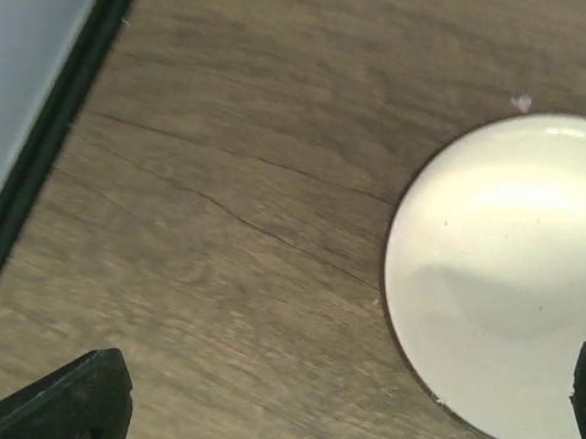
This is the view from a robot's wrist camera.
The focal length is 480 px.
How far should you strafe to line up with the small white bowl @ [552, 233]? [centimeters]
Answer:
8.4cm to the right
By how much should the gripper move forward to bring its tips level with the small white bowl? [centimeters]
Answer:
10.2cm
